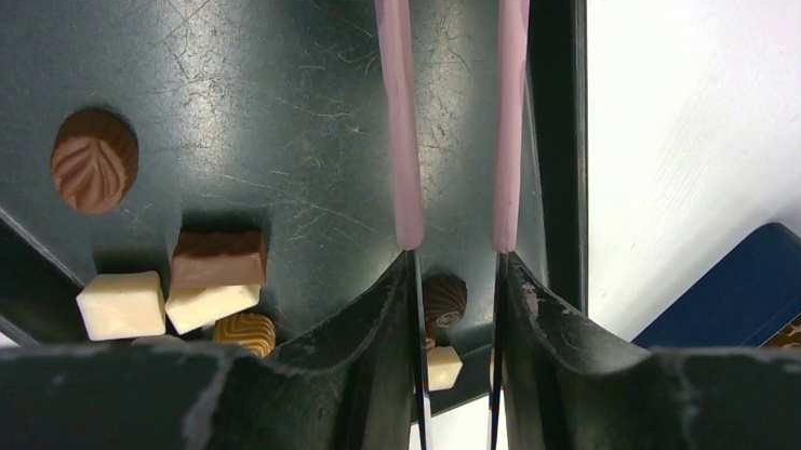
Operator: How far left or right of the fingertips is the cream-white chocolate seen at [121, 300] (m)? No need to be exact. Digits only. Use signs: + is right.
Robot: -0.14
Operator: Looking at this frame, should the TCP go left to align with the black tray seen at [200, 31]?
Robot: yes
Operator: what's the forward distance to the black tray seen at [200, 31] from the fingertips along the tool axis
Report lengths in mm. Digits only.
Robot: 62
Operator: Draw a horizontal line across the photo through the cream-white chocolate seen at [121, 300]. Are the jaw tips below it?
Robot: no
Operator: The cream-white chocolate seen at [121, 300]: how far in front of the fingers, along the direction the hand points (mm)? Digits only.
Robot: 6
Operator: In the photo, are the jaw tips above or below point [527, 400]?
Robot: above
